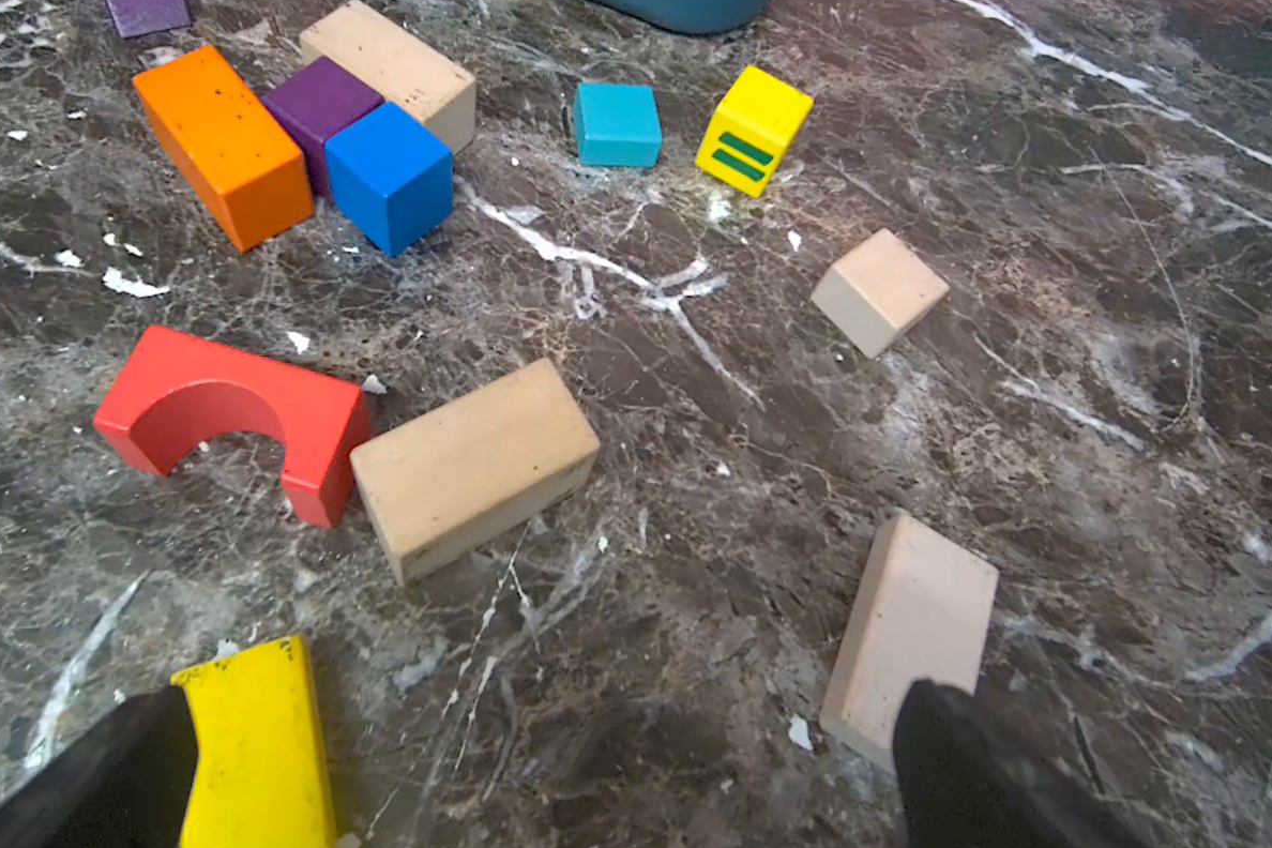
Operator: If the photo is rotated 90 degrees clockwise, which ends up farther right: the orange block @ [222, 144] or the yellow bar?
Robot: The orange block.
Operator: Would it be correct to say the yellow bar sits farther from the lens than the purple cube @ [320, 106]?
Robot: No.
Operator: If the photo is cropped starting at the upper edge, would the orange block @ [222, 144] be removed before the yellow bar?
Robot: Yes.
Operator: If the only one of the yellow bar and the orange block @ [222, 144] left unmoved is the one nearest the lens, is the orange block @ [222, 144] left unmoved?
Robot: No.
